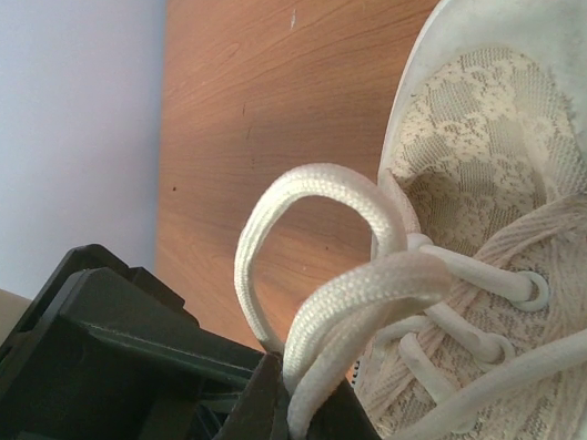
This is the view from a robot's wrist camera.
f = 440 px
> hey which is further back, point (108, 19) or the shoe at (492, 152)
point (108, 19)
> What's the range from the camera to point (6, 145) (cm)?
62.1
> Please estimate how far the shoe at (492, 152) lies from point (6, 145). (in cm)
69.6
